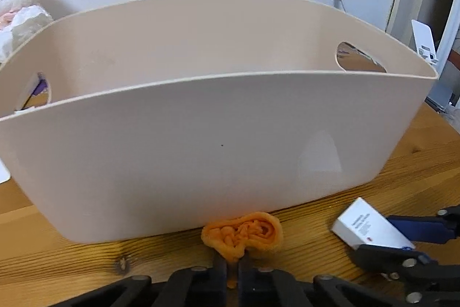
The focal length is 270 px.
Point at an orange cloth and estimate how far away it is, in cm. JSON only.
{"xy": [257, 230], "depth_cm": 17.1}
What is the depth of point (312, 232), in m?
0.192
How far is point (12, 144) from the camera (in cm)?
8.5
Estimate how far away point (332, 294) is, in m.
0.079
